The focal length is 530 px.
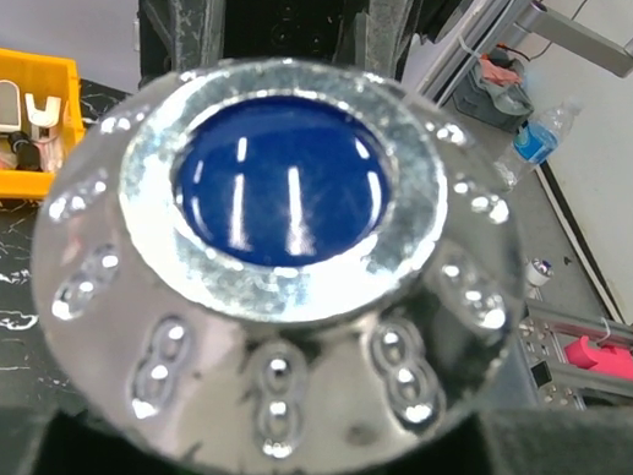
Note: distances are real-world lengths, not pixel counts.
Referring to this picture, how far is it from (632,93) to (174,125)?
3025 mm

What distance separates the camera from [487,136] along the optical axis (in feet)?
9.703

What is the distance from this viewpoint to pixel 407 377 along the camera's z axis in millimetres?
62

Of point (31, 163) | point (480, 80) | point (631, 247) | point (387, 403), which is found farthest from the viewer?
point (480, 80)

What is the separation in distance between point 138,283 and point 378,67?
6.7 cm

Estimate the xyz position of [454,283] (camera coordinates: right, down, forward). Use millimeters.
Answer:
(17, 6, 68)

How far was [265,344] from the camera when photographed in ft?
0.196

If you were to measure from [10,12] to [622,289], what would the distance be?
2.530 metres

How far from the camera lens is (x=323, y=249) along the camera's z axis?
0.225 ft

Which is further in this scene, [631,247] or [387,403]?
[631,247]

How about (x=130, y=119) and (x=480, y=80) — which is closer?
(x=130, y=119)

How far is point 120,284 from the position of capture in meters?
0.064

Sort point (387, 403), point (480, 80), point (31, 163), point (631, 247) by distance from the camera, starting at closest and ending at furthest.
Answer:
1. point (387, 403)
2. point (31, 163)
3. point (631, 247)
4. point (480, 80)

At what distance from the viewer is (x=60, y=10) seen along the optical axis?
2.272 ft

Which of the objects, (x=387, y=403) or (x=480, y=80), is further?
(x=480, y=80)

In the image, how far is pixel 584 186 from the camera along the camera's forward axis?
275.7 cm

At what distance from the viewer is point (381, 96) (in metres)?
0.079

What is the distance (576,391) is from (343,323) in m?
0.838

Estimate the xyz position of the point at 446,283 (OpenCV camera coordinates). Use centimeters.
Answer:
(1.6, 0.6, 6.8)

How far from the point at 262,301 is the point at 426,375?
21 millimetres

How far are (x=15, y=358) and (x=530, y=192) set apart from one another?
2752 mm

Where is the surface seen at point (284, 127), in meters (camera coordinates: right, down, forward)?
(-0.005, -0.016, 0.076)

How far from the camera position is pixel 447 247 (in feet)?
0.227
